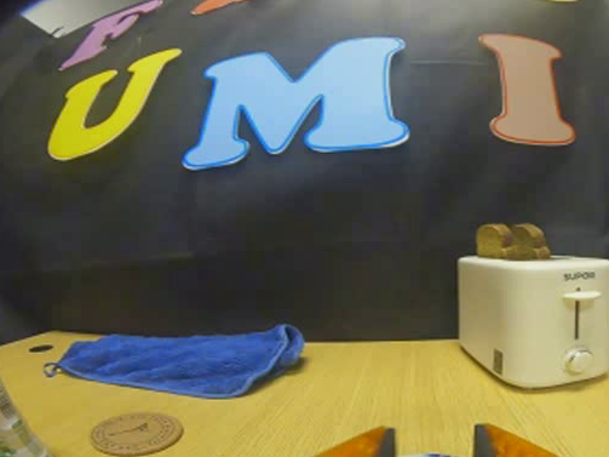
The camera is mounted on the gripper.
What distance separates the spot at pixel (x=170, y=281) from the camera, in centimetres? Roughly 69.3 centimetres.
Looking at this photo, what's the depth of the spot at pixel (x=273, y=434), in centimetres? Roughly 27.4 centimetres.
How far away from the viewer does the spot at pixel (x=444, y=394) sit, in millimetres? Roughly 319 millimetres.
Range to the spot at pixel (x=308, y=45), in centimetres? Roughly 64.2 centimetres.
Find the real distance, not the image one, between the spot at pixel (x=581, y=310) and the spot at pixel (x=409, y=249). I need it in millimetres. Roughly 305 millimetres.
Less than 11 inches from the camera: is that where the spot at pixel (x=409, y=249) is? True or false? False.
